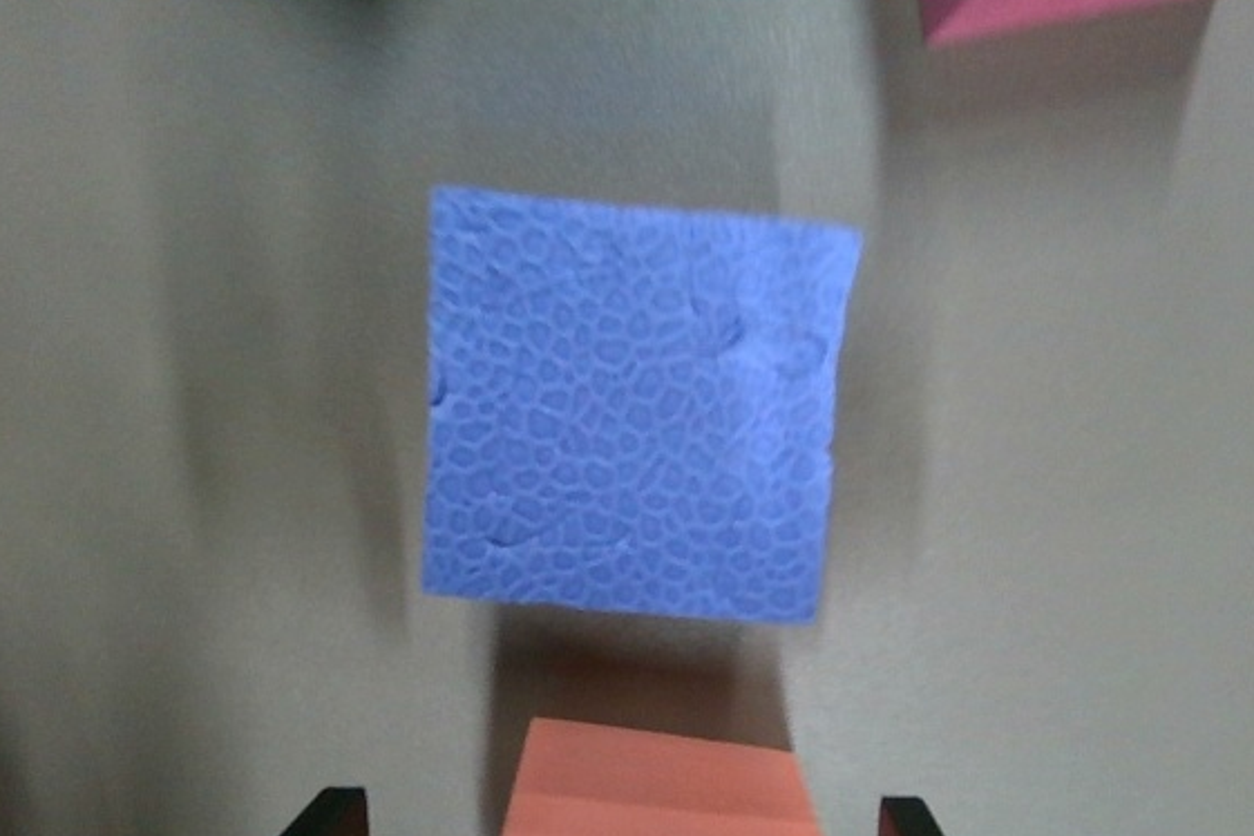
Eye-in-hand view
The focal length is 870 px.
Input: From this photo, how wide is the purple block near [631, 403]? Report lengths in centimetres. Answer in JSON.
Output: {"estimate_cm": 5.9}
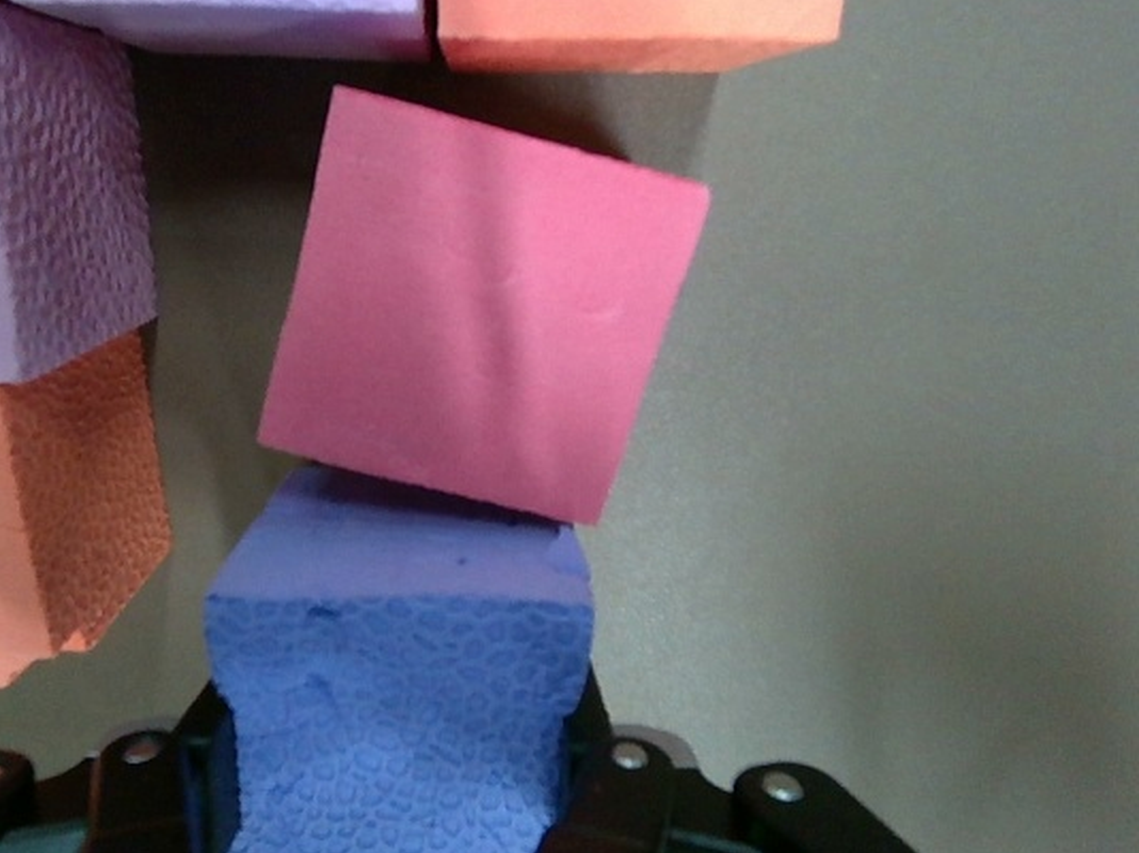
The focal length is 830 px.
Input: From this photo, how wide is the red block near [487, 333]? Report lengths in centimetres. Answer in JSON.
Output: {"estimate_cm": 5.8}
